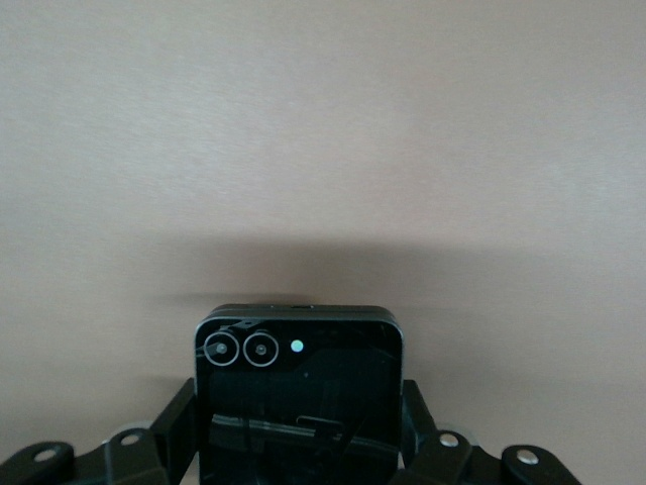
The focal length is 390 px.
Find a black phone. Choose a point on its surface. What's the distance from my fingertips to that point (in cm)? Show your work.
Where the fingertips would meet: pixel (301, 394), depth ≈ 16.4 cm
Black phone: pixel (299, 383), depth ≈ 13.0 cm
Forward = object depth - fingertip depth = 13.0 - 16.4 = -3.4 cm
Right of the fingertips ≈ 0.1 cm
Down from the fingertips ≈ -1.7 cm
Straight-line distance = √(forward² + right² + down²) = √((-3.4)² + 0.1² + (-1.7)²) = 3.8 cm
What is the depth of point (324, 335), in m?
0.129
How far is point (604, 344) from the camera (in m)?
0.191
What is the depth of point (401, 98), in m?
0.169
